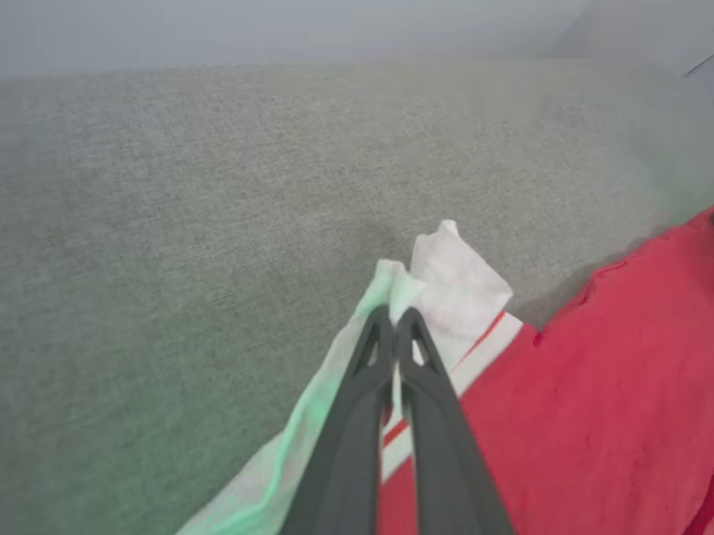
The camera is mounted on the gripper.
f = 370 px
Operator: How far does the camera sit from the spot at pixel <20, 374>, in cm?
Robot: 13.6 cm
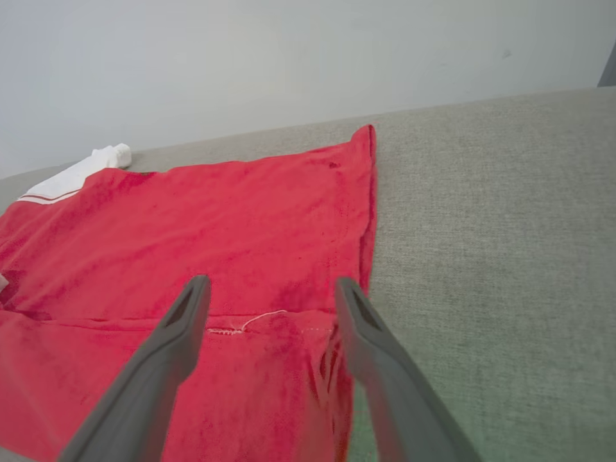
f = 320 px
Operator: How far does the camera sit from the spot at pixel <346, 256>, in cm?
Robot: 18.1 cm
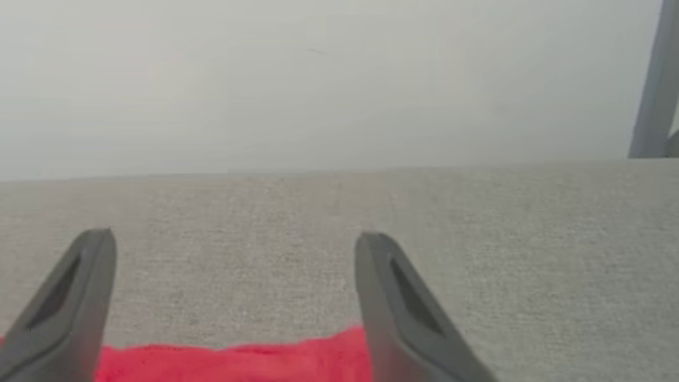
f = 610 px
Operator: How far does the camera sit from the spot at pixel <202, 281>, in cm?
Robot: 28.0 cm
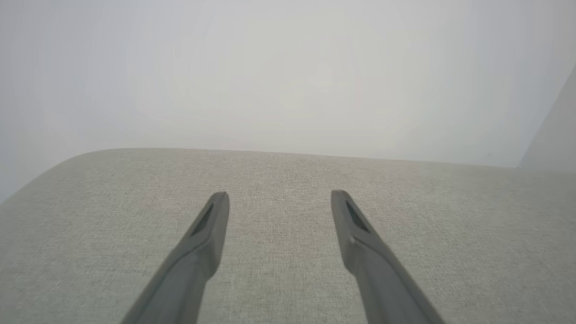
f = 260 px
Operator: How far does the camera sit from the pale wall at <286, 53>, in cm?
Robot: 51.6 cm
